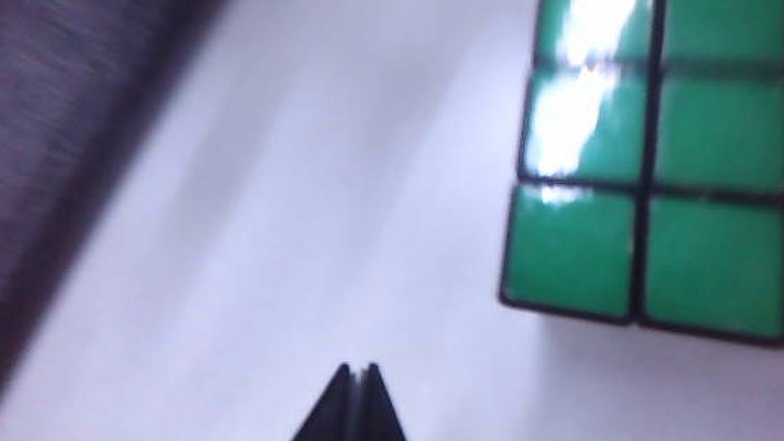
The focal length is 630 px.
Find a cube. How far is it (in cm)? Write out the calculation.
Pixel: (717, 263)
Edge pixels: (713, 330), (724, 205)
Apparent size = √((724 − 713)² + (330 − 205)²) = 125 px
Physical size ≈ 1.8 cm
Depth = focal length × physical size ÷ apparent size = 630 × 1.8 ÷ 125 = 9.1 cm
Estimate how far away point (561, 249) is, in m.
0.096
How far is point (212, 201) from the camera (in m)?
0.184
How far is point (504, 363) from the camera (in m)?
0.149
